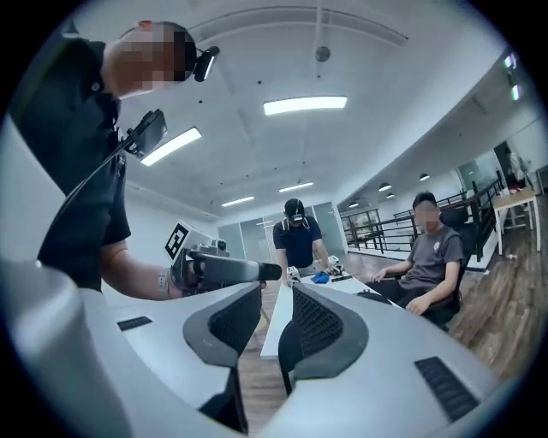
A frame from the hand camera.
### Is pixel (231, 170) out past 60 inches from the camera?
yes

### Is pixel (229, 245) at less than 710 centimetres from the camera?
yes

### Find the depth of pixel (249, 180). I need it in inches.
183.0 inches

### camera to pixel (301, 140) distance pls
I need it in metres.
3.154 metres

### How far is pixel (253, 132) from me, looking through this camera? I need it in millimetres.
2648 millimetres

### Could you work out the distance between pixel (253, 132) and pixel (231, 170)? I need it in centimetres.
159.0 centimetres

